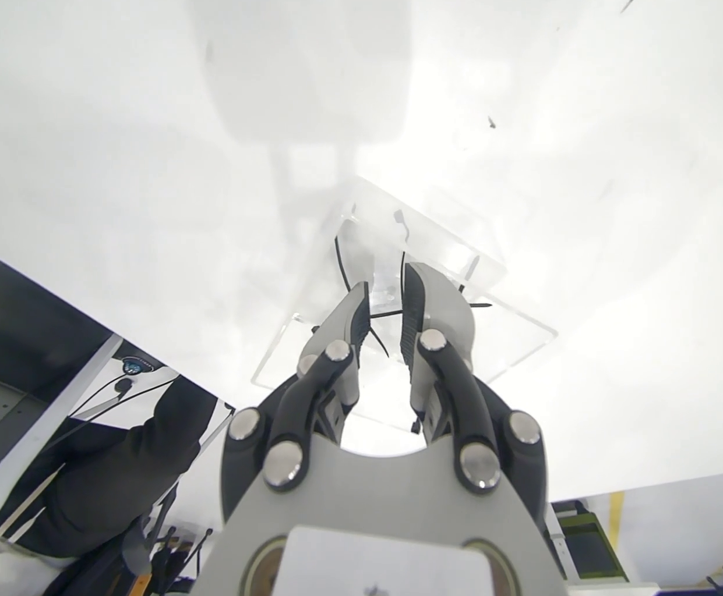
Query: Let me know the depth of the tabletop near (165,109). Use cm.
Result: 9.9
Query: What is the direct line distance between point (494,117) and the tabletop near (165,109)? Use cm.
Result: 12.2
Query: How far is point (395,67) from me, looking through this camera? Use cm.
Result: 8.3
Query: Length of the straight line joining point (395,67) and point (483,557)? Use cm.
Result: 12.9
Query: What's the distance to point (483,557) from the camera position? Use cm.
Result: 4.6
Query: Check which of point (292,464) and point (178,68) is farther from the camera.
Result: point (178,68)
